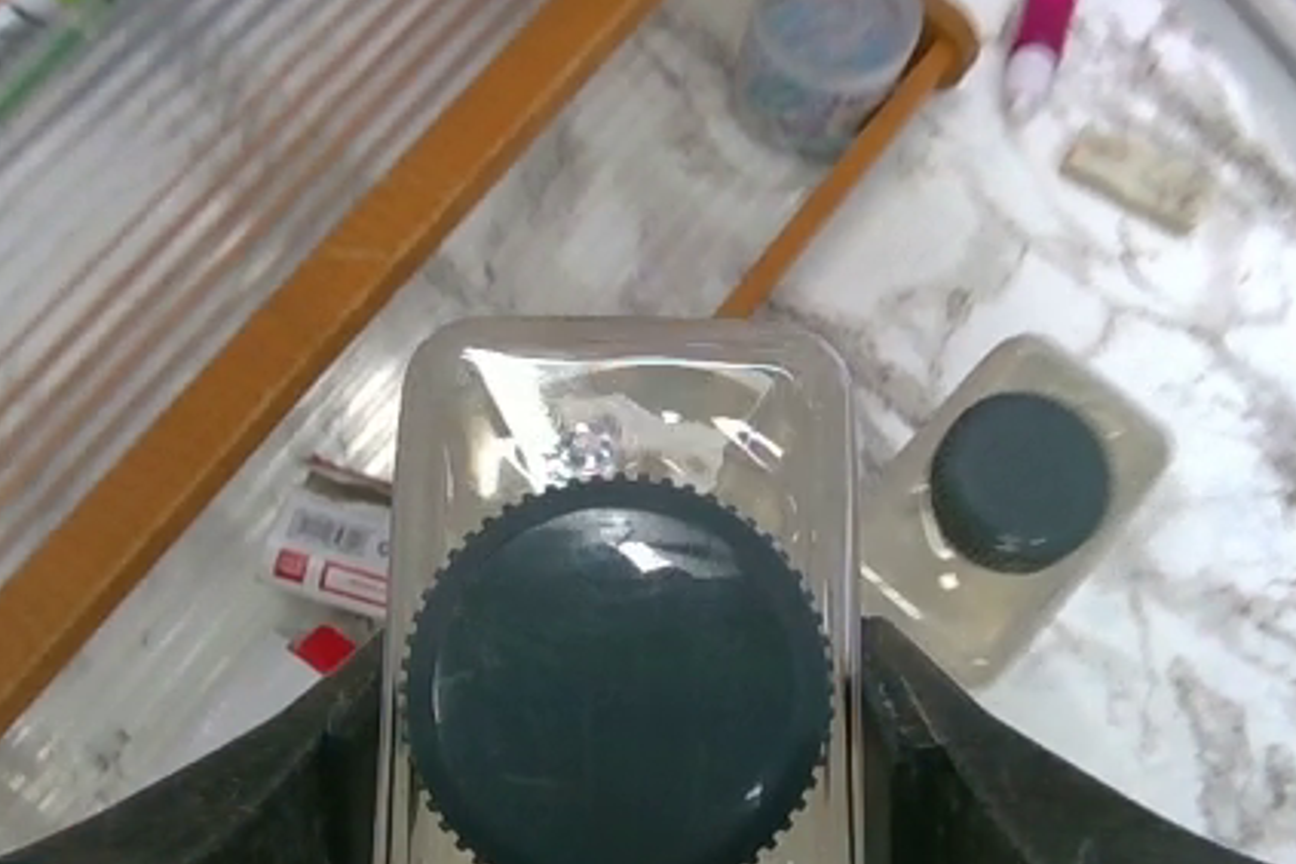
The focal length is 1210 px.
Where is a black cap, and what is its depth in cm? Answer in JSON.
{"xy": [1015, 467], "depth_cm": 23.8}
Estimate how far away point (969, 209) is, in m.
0.460
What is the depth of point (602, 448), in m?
0.115
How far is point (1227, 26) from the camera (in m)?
0.493
